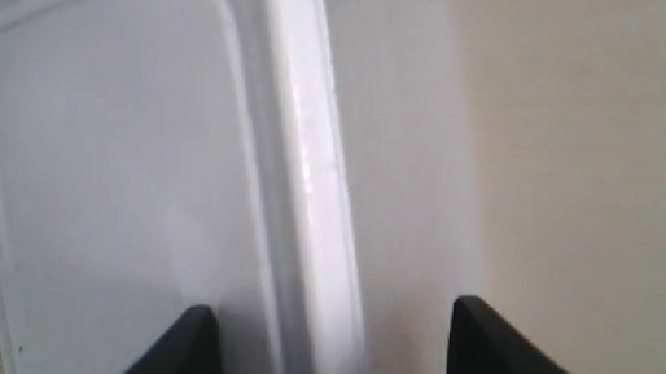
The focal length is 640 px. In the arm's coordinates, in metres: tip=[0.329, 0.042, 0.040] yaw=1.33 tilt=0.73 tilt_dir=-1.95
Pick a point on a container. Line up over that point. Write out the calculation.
Container: at (211, 106)
Where the gripper would land: (329, 347)
Error right in the image ~ -0.019 m
Error up in the image ~ 0.044 m
Image right, in the arm's axes = (cos(yaw), sin(yaw)) = (cos(1.33), sin(1.33)) = (0.238, 0.971)
Image up, in the arm's axes = (-sin(yaw), cos(yaw)) = (-0.971, 0.238)
Move = error right * image right + error up * image up = -0.019 * (0.238, 0.971) + 0.044 * (-0.971, 0.238) = (-0.047, -0.008) m
Target = tip + move = (0.329, 0.042) + (-0.047, -0.008) = (0.282, 0.034) m
Length of the move = sqrt((-0.047)**2 + (-0.008)**2) = 0.048 m
Already lined up (within 0.02 m)? 0.048 >= 0.02, so no
